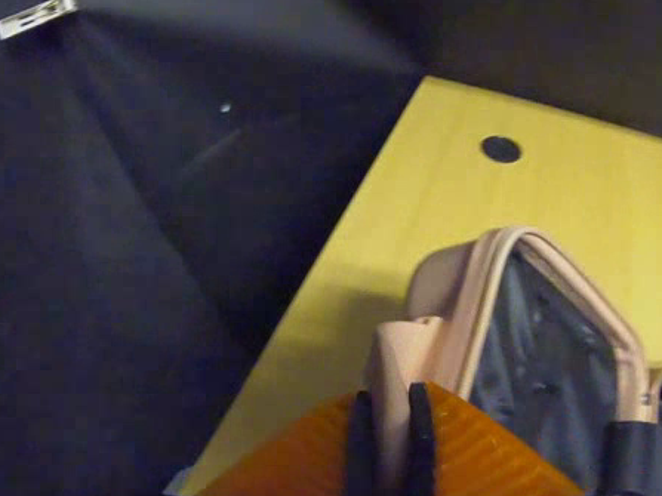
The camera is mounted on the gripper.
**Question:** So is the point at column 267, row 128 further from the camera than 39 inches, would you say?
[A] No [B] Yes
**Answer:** A

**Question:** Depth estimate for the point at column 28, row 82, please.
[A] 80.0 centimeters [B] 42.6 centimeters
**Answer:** B

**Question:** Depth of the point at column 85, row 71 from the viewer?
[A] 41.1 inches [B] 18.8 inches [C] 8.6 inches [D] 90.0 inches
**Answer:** B

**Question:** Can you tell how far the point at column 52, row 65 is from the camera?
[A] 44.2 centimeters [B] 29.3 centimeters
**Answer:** A

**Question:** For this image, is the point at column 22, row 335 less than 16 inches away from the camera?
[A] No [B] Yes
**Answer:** A

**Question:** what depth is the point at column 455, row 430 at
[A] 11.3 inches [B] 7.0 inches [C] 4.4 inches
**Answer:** C

